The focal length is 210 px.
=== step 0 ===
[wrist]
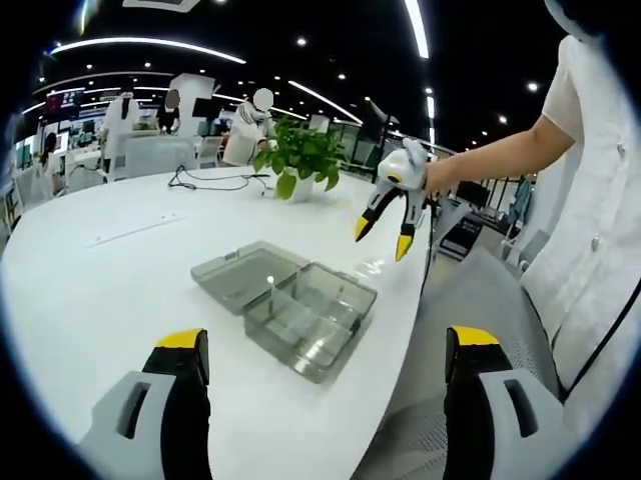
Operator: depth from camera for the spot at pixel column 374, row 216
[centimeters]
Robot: 39 centimeters
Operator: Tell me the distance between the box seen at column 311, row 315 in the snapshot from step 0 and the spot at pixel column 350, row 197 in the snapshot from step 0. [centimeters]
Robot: 93 centimeters
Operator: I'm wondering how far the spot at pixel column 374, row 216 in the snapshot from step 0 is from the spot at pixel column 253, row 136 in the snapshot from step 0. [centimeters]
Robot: 148 centimeters
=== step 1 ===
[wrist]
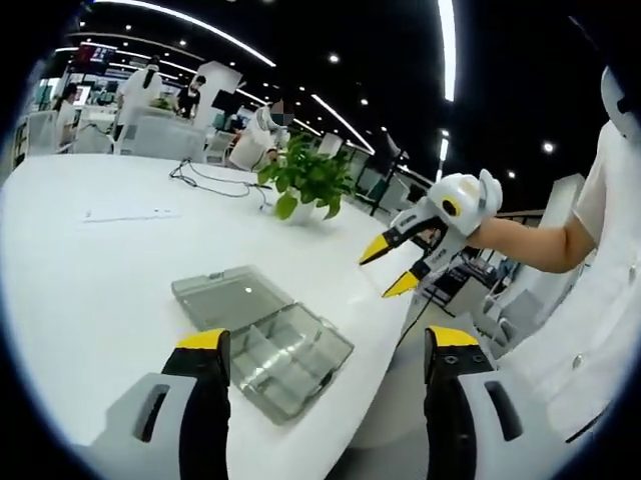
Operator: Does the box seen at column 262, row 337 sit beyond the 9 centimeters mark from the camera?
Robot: yes
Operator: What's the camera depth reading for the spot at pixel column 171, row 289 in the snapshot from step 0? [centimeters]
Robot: 25 centimeters
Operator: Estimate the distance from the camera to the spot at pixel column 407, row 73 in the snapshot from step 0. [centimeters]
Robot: 283 centimeters
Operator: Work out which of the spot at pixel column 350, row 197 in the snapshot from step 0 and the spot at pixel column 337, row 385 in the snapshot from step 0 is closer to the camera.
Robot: the spot at pixel column 337, row 385 in the snapshot from step 0
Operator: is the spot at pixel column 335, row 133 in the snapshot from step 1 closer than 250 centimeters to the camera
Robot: no
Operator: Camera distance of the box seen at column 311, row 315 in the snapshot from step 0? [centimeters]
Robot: 23 centimeters
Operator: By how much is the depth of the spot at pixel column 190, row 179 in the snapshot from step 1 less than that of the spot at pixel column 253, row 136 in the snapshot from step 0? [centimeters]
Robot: 78 centimeters
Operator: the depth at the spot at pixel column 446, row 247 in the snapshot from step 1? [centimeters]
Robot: 24 centimeters
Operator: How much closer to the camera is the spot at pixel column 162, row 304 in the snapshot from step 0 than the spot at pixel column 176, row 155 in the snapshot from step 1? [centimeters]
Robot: 63 centimeters
